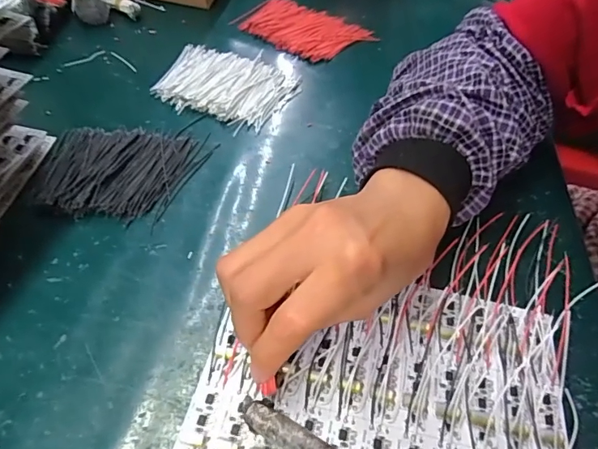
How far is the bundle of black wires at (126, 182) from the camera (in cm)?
34.0
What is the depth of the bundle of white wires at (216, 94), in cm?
42.1
